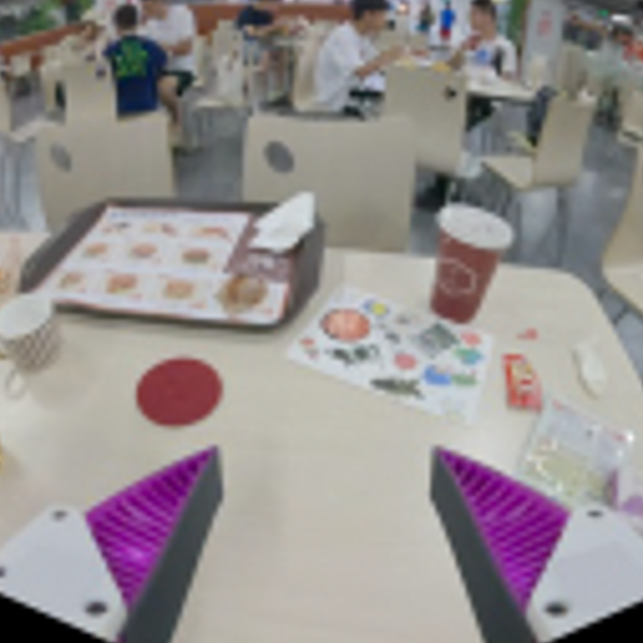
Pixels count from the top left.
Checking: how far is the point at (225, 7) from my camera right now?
178.6 in
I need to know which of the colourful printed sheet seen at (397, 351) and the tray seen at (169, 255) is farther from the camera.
the tray
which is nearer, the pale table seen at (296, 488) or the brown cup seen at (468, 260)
the pale table
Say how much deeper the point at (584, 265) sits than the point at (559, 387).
65.4 in
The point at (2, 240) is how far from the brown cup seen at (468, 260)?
29.3 in
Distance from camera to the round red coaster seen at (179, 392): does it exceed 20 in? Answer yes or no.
no
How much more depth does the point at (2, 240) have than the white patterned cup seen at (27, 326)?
8.6 in
